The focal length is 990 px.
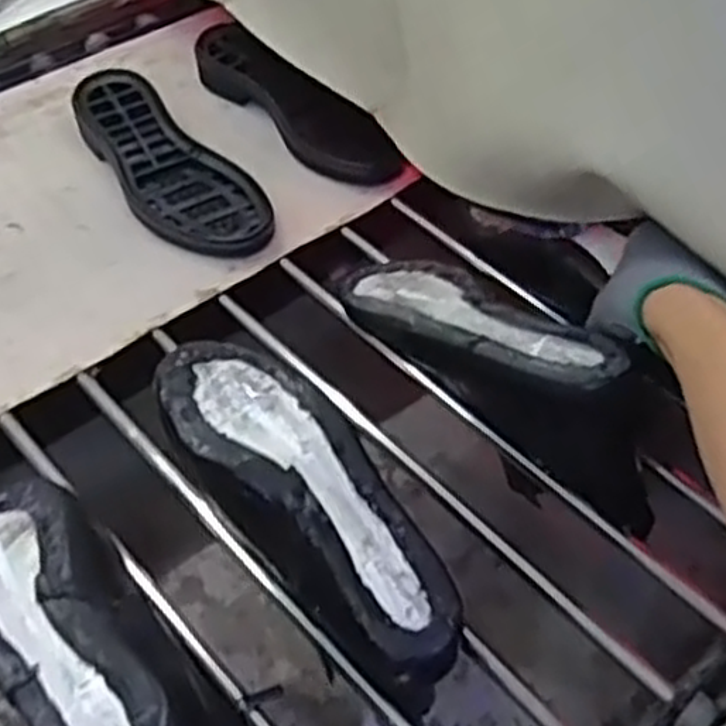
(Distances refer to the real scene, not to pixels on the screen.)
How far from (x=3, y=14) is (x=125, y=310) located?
41.6 centimetres

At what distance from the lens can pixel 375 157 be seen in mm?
822

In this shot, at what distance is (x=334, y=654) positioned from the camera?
0.571 meters

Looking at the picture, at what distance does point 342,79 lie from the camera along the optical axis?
2.577ft

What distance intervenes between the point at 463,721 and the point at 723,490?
14.27 inches

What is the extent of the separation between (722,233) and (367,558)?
0.289 meters

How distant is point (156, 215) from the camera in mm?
801

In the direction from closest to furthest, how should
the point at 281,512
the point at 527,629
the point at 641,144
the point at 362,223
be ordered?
the point at 281,512, the point at 641,144, the point at 527,629, the point at 362,223

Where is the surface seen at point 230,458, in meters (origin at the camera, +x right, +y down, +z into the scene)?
(-0.074, 0.053, 0.566)

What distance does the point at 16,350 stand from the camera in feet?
2.339

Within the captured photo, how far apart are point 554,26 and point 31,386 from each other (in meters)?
0.426

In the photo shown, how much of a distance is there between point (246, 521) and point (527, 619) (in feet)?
0.896

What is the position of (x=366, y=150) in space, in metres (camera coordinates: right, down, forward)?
(0.003, -0.180, 0.826)

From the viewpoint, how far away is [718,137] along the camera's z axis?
573mm

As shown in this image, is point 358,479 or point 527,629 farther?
point 527,629

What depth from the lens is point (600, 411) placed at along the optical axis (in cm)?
64.6

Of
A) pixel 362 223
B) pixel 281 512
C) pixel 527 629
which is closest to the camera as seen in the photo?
pixel 281 512

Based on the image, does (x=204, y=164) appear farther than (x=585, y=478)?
Yes

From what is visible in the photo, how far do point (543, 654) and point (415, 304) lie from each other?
0.912 ft

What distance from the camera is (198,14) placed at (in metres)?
0.989

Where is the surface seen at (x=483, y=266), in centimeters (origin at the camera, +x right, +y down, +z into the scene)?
(9.5, -7.6, 76.7)

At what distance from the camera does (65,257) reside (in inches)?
30.40

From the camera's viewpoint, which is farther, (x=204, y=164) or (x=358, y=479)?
(x=204, y=164)
